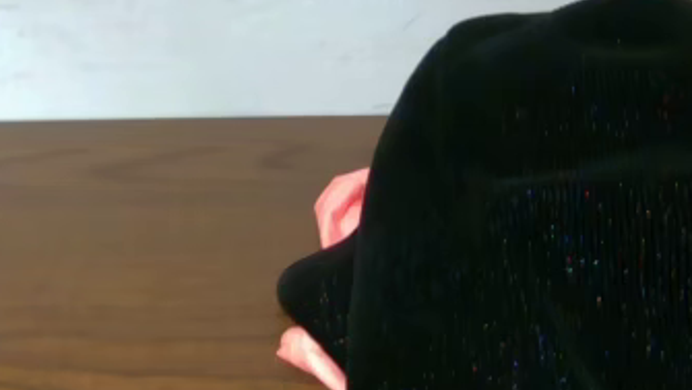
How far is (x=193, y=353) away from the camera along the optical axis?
346 millimetres

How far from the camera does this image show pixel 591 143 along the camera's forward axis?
28.6cm

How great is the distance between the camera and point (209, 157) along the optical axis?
21.42 inches

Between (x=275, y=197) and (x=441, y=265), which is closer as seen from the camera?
(x=441, y=265)

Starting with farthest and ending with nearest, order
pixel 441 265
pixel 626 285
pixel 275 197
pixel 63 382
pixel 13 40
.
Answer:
pixel 13 40
pixel 275 197
pixel 63 382
pixel 441 265
pixel 626 285

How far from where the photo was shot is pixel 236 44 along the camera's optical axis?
23.10 inches

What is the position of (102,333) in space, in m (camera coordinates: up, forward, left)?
(-0.076, 0.356, 0.134)

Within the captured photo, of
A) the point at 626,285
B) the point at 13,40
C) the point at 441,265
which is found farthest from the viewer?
the point at 13,40

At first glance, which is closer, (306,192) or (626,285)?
(626,285)

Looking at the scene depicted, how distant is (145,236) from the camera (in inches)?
17.31

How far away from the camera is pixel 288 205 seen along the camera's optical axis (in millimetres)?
482

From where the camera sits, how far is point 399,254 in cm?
28.8

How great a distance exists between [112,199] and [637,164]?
356 millimetres

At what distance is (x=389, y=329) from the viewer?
0.27 metres

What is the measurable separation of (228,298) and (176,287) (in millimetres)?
33

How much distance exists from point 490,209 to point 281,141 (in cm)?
32.7

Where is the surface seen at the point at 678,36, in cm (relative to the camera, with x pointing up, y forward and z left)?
(7.4, 32.7, -15.3)

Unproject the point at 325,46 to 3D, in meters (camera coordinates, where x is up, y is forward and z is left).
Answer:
(0.131, 0.595, 0.020)

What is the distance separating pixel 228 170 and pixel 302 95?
125 mm

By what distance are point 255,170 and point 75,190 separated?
138 millimetres

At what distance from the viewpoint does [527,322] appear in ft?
0.79

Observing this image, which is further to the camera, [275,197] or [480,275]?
[275,197]

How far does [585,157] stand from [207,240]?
0.25 meters
